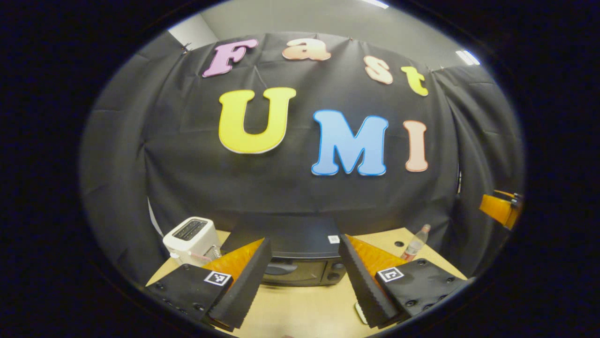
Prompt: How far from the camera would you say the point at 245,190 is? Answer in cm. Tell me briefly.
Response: The point at 245,190 is at a depth of 62.5 cm.

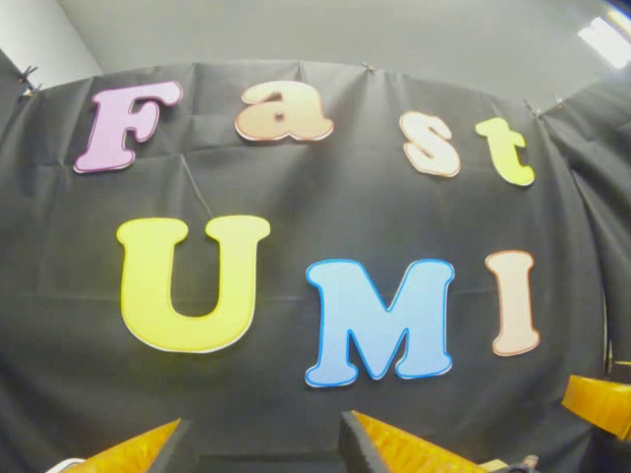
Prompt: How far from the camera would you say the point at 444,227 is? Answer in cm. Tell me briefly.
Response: The point at 444,227 is at a depth of 84.7 cm.

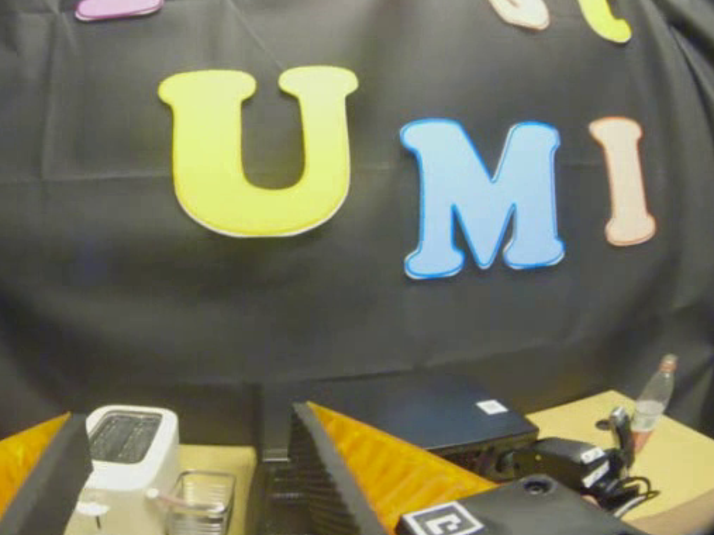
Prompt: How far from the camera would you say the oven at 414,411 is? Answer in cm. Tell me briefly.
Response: The oven at 414,411 is at a depth of 58.7 cm.

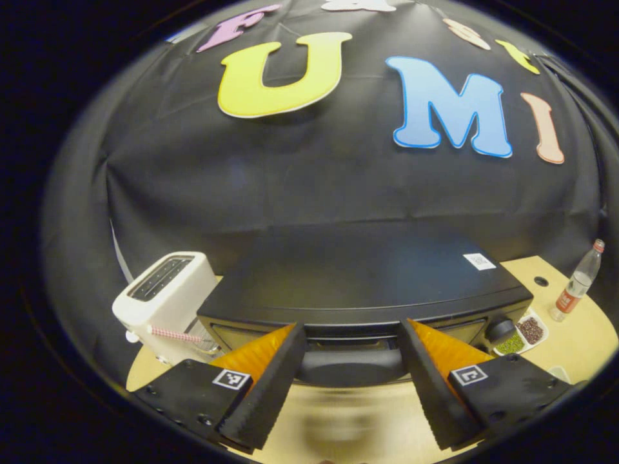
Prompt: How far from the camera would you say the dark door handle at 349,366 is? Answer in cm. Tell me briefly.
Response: The dark door handle at 349,366 is at a depth of 10.9 cm.

